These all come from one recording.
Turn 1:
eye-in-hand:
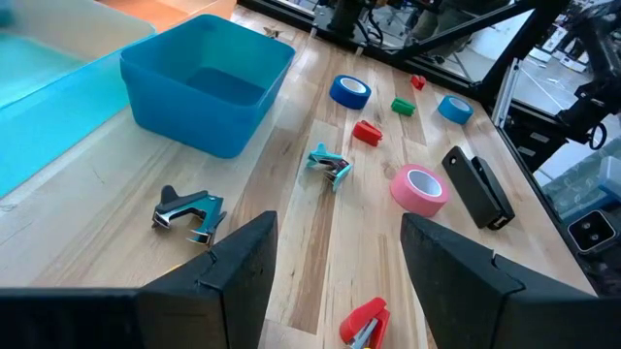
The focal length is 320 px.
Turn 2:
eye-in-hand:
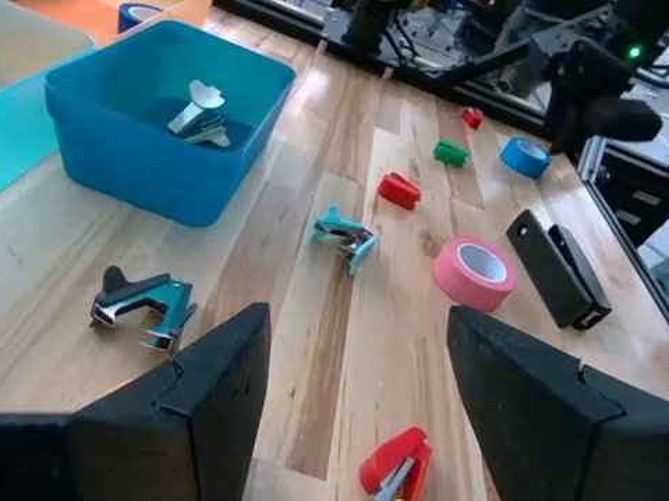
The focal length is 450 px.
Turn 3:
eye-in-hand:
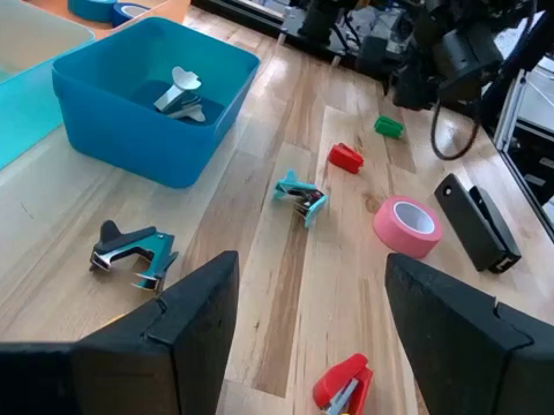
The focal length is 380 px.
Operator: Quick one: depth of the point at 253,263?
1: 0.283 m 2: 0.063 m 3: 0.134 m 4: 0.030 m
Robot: 1
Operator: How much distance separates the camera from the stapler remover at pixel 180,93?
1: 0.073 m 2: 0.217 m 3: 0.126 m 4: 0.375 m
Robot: 4
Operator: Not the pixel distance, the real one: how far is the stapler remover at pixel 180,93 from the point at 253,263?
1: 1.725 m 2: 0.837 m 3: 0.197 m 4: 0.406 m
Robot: 3
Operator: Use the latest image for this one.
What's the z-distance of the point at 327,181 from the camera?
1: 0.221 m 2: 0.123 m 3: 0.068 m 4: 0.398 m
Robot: 4
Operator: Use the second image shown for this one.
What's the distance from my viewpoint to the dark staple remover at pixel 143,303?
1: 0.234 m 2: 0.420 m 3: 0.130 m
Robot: 1
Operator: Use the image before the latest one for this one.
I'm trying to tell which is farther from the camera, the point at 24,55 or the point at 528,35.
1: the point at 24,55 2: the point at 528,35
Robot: 2
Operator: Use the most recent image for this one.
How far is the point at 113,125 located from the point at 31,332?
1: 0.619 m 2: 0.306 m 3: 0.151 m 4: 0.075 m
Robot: 3
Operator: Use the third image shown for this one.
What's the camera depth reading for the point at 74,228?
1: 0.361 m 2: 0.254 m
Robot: 2
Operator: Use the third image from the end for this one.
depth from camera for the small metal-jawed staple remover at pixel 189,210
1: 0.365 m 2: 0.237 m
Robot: 2
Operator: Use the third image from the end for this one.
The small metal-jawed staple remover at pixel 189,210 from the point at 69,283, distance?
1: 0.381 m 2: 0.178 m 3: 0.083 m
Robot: 3
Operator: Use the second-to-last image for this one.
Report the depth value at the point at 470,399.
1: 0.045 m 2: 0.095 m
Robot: 2
